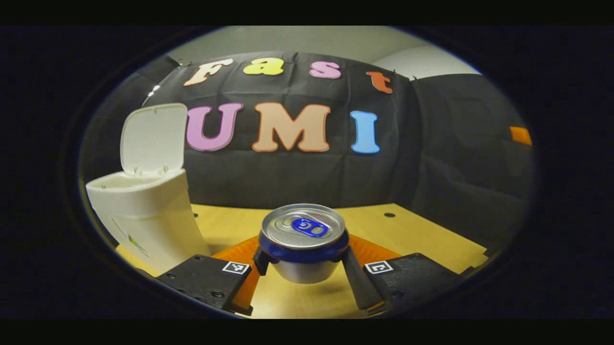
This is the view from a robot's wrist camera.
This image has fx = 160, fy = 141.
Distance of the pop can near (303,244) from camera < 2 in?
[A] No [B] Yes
[A]

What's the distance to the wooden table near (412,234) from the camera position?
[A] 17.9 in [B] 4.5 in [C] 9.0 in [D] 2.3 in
[A]

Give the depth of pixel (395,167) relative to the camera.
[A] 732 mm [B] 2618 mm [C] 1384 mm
[A]

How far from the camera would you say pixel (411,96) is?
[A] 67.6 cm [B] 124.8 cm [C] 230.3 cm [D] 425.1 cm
[A]

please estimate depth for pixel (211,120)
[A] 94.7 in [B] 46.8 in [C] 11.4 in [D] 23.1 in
[D]

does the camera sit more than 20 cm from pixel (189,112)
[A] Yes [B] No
[A]

